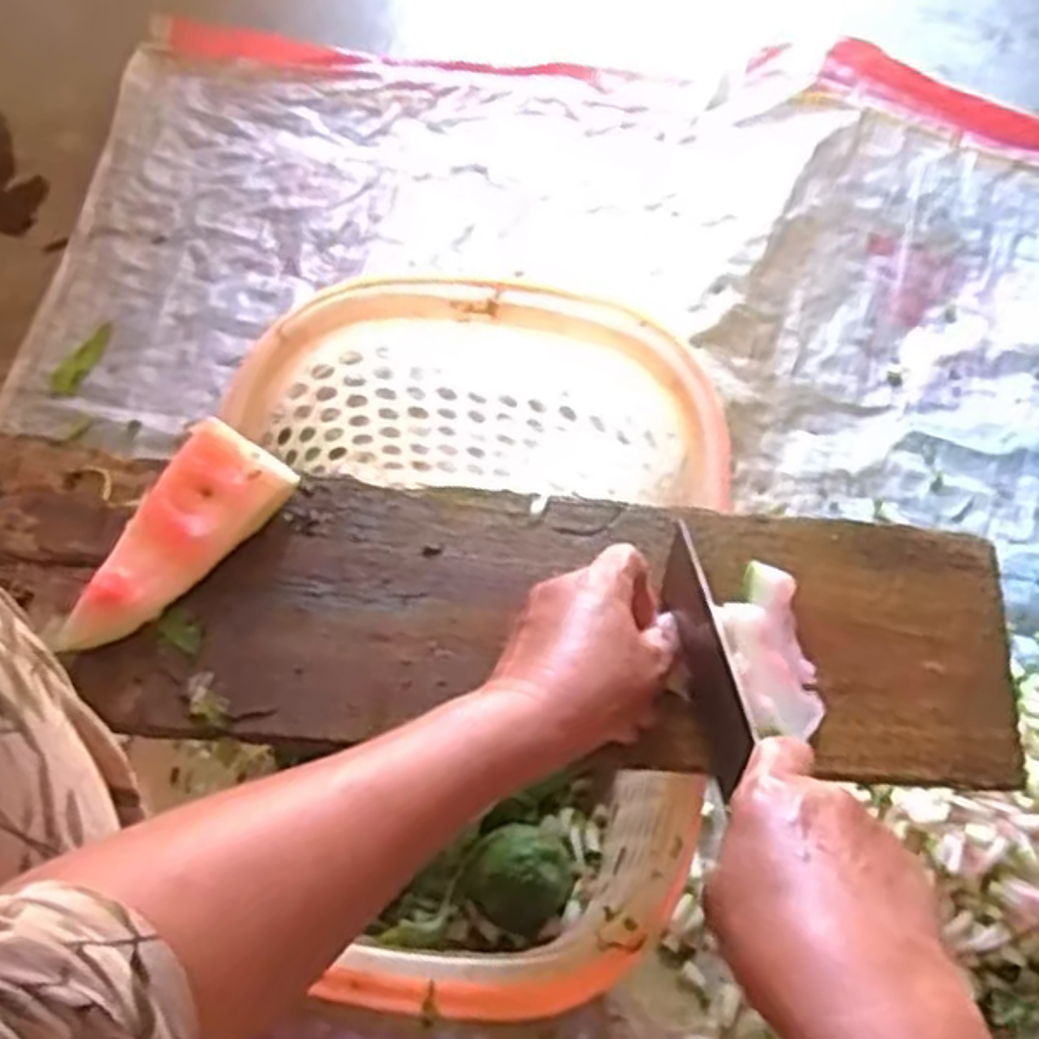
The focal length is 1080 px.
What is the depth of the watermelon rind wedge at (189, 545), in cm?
54.9
